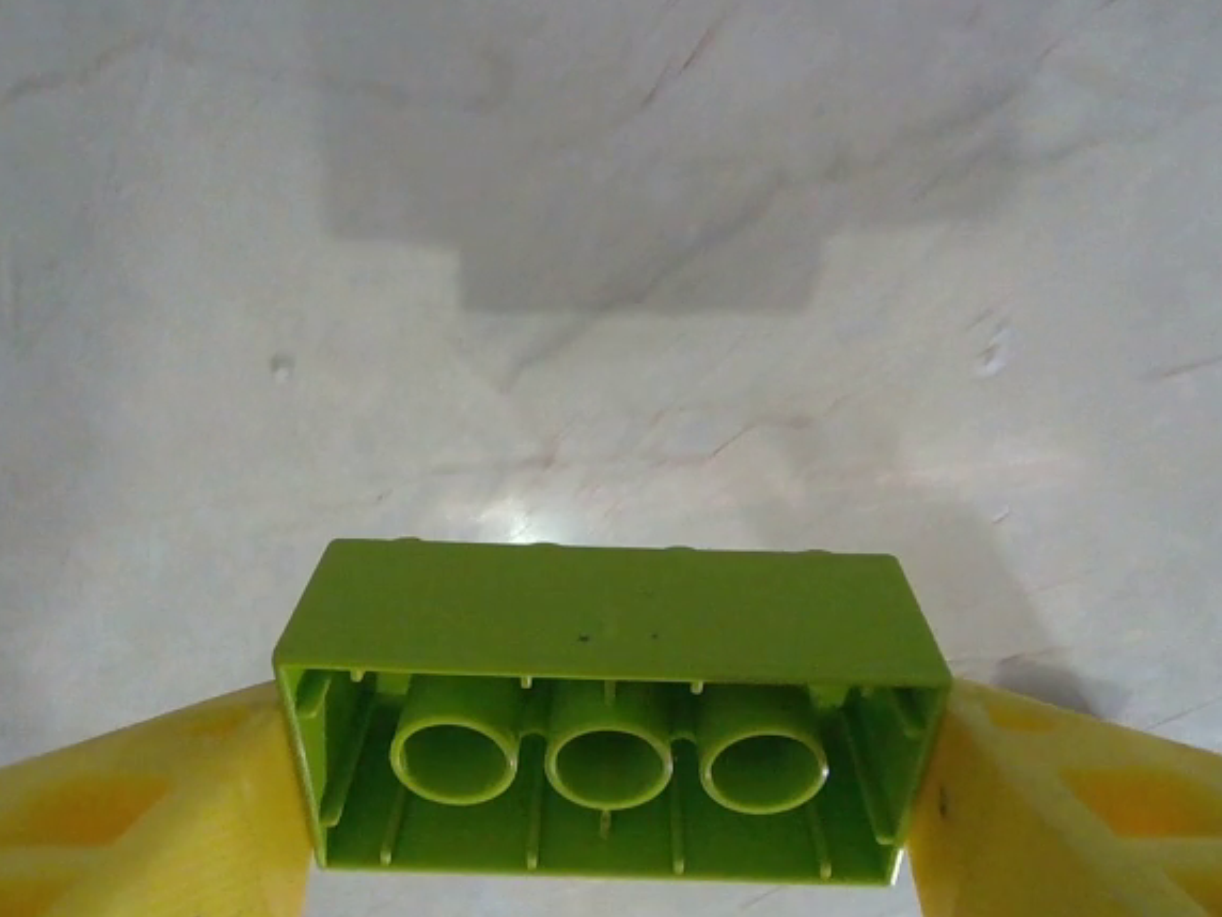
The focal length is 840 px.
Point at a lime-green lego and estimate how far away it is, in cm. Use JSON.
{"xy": [691, 715], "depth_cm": 8.9}
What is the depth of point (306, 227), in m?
0.15
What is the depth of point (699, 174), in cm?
15.1
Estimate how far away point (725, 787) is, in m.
0.09
